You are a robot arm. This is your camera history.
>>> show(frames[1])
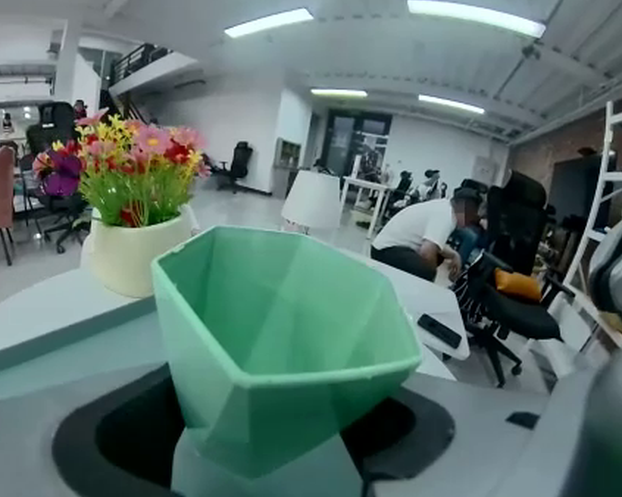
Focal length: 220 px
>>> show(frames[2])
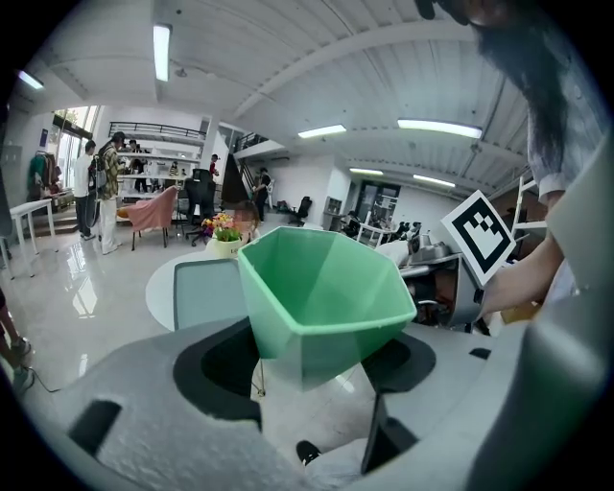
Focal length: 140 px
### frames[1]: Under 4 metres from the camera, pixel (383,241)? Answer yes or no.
Yes

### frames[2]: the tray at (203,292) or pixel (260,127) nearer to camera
tray at (203,292)

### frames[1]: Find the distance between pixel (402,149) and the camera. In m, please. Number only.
5.2

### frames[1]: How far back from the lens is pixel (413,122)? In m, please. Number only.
4.9

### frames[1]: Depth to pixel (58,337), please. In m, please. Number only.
0.1

